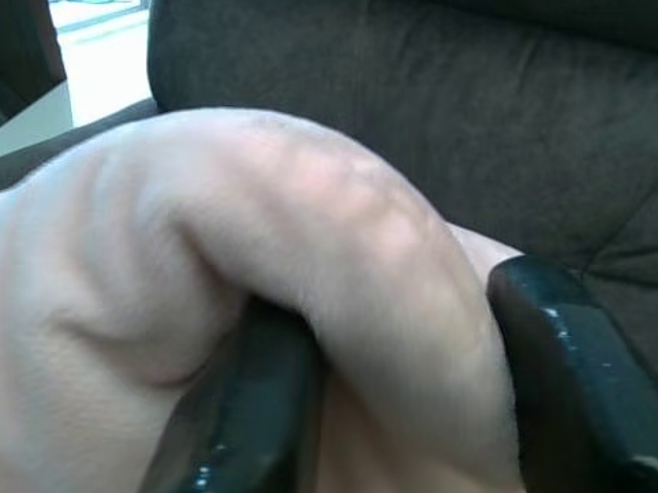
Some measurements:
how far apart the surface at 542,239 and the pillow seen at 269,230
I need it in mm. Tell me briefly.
approx 446 mm

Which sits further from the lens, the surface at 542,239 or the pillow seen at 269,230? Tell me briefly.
The surface at 542,239 is farther.

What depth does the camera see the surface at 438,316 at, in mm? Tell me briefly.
69 mm, roughly.

